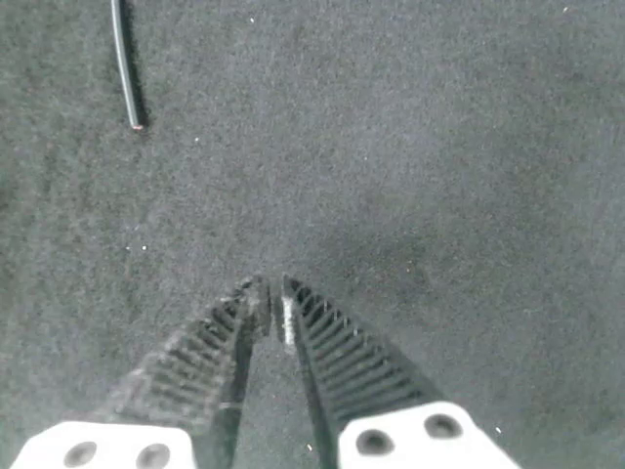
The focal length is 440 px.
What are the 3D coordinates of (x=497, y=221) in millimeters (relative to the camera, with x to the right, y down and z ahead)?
(72, -2, 168)

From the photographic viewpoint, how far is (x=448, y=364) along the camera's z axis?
0.172m

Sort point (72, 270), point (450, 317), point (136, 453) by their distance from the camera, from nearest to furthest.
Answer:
point (136, 453), point (72, 270), point (450, 317)

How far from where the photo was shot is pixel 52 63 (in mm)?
140

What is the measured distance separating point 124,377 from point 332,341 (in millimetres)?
89

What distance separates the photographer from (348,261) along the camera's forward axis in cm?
16.1

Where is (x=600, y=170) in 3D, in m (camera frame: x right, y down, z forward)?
(0.113, -0.022, 0.171)

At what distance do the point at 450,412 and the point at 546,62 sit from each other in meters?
0.141

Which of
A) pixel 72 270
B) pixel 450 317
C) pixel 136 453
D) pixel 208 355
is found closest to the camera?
pixel 136 453

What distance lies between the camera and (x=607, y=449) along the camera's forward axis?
186 millimetres

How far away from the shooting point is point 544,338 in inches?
6.93

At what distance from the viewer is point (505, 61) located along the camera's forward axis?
0.161 metres

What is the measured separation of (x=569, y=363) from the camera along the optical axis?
0.179 m

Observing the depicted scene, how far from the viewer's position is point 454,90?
0.160 meters

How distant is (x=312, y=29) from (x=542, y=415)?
173mm

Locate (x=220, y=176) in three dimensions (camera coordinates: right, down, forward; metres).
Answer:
(-0.030, -0.018, 0.151)

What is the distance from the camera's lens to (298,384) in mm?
163

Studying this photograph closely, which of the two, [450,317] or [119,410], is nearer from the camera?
[119,410]

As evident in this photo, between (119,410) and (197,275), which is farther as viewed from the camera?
(197,275)

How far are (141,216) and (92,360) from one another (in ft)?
0.171

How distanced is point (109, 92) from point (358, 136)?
0.274 feet

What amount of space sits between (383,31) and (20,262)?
5.65 inches

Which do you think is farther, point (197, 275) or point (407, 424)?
point (197, 275)
